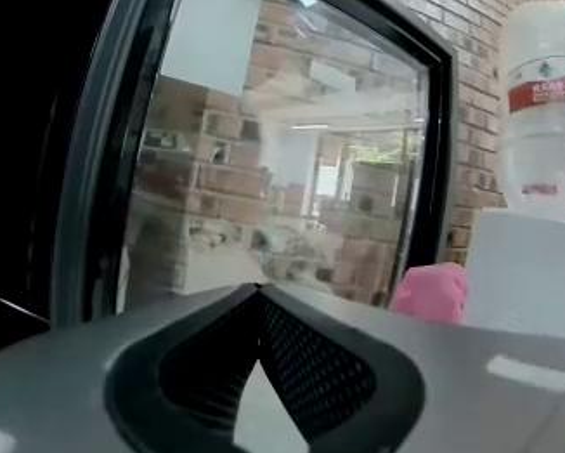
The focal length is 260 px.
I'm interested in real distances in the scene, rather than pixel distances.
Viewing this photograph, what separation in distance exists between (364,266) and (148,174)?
24.2cm

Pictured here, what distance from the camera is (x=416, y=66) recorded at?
26.3 cm

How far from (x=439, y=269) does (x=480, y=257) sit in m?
0.39

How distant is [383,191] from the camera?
0.29 meters

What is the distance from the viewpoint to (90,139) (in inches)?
4.53

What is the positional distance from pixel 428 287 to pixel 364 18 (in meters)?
0.27

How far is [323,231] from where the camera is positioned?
0.26 meters

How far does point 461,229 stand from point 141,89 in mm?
855

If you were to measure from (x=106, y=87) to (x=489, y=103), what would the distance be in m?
0.98

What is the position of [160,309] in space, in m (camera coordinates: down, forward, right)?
(0.030, 0.087, -0.041)

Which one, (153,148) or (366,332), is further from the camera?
(153,148)

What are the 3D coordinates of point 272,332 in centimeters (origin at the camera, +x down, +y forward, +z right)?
(4.3, 10.7, -0.3)

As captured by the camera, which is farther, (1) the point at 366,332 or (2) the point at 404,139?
(2) the point at 404,139

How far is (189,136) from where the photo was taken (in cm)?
17.4

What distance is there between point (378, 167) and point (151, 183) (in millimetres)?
229

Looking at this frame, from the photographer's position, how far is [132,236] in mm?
168

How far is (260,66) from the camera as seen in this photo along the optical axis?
0.19 m

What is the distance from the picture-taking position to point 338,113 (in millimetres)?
237

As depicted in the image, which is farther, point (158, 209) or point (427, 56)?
point (427, 56)

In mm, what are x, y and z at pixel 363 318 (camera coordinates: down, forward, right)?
(31, 88, 27)

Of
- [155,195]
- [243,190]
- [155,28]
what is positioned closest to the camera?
[155,28]

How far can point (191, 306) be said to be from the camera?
3.65 inches

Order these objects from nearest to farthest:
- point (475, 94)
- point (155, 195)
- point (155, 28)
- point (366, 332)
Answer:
point (366, 332), point (155, 28), point (155, 195), point (475, 94)
